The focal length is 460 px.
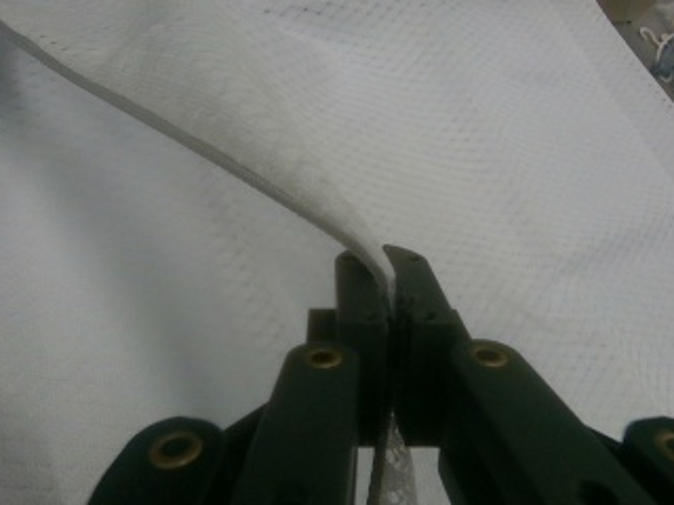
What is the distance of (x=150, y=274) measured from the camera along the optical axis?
0.557 feet

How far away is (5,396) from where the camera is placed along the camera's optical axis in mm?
141

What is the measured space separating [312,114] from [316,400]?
0.187 m

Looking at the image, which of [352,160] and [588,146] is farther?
[588,146]

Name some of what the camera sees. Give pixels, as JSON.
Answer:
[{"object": "mesh bag", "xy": [542, 158]}]

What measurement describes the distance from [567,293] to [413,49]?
0.160m

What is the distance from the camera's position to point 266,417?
5.8 centimetres

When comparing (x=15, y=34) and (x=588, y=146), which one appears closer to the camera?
(x=15, y=34)

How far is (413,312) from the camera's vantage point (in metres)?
0.081

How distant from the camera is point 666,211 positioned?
0.910ft

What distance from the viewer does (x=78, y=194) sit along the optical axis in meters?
0.174

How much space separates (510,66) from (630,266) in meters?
0.139

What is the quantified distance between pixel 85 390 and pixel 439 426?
0.123 metres

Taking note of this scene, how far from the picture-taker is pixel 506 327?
21.0cm

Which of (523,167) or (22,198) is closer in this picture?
(22,198)

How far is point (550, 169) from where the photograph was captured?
0.260m

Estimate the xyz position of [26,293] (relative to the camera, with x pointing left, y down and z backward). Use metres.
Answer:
(0.106, 0.014, -0.155)

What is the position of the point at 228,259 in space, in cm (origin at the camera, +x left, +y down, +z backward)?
(4.3, 0.3, -18.2)
